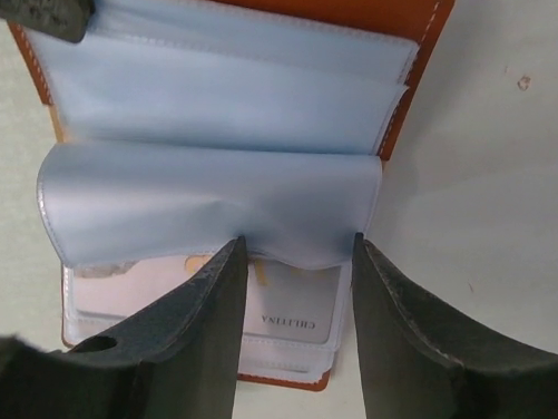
Question: Tell me which of the spot at (438, 327) and the spot at (165, 195) is more distant from the lens.
a. the spot at (165, 195) b. the spot at (438, 327)
Answer: a

Question: Tell me which of the spot at (160, 225) and the spot at (81, 300) is more distant from the lens.
a. the spot at (160, 225) b. the spot at (81, 300)
Answer: b

Question: Tell me which of the spot at (237, 137) and the spot at (324, 275) is more distant from the lens.
a. the spot at (237, 137) b. the spot at (324, 275)
Answer: b

Question: The spot at (149, 252) — depth?
a. 664 mm b. 314 mm c. 148 mm
Answer: c

